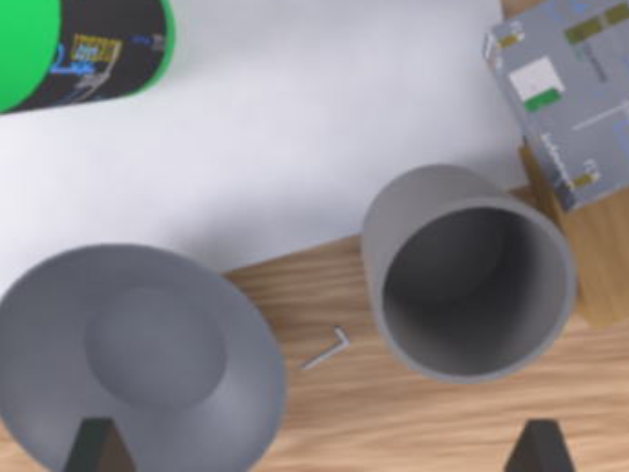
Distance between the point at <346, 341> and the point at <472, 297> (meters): 0.079
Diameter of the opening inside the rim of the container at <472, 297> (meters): 0.078
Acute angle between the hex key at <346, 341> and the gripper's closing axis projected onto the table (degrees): 35
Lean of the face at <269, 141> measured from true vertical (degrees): 90
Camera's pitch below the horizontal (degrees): 73
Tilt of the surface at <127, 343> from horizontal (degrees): 0
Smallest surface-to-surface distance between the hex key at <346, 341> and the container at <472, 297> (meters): 0.035
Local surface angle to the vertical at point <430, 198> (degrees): 0
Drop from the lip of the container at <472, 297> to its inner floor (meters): 0.079
